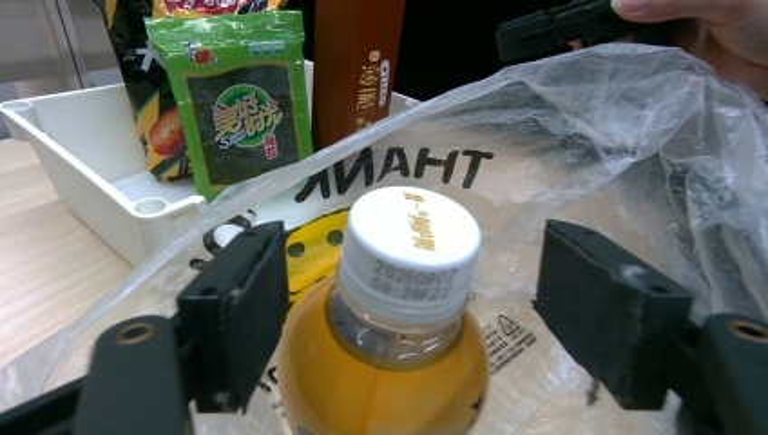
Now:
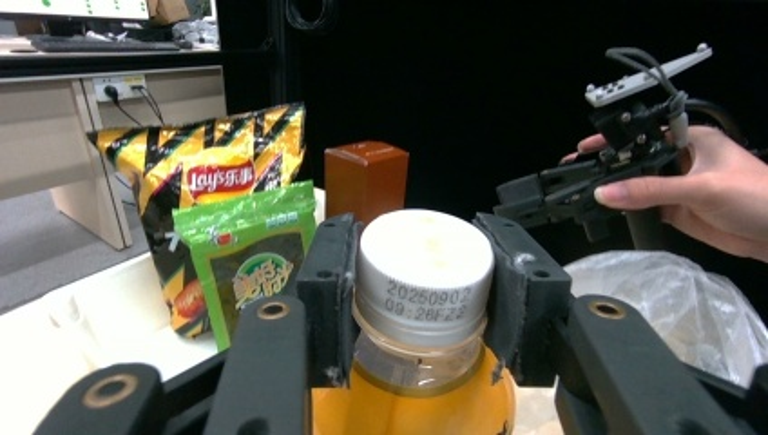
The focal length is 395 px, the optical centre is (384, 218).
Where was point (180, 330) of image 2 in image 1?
[155, 171]
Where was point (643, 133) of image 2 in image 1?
out of view
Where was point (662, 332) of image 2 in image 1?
[661, 142]
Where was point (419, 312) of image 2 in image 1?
moved
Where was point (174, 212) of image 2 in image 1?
[147, 22]
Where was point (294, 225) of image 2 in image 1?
[280, 57]
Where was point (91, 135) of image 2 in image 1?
out of view
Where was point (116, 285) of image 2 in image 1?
[85, 112]
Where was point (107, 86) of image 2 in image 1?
out of view
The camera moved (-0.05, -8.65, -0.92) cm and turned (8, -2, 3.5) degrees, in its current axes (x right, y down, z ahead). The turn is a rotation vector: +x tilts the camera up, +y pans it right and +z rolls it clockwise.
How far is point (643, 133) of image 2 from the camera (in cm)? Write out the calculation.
Match in image 1: out of view, so can't triangulate
Depth by eye ≈ 27.4 cm
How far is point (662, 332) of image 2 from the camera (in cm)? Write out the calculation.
Match in image 1: (661, 142)
Lens distortion: small
With the camera's turn undone = (661, 142) rotated by (-8, 2, -3.5) degrees = (673, 180)
Disparity in y = 180 − 332 = -152 px
Pixels from centre = 180 − 218 = -38 px
Depth = (focal length × move down − pixels from centre × move ahead) / disparity = (395 × (-8.65) − (-38) × (-0.92)) / (-152) = (-3416.75 − 34.96) / (-152) = -3451.71 / (-152) = 22.7 cm
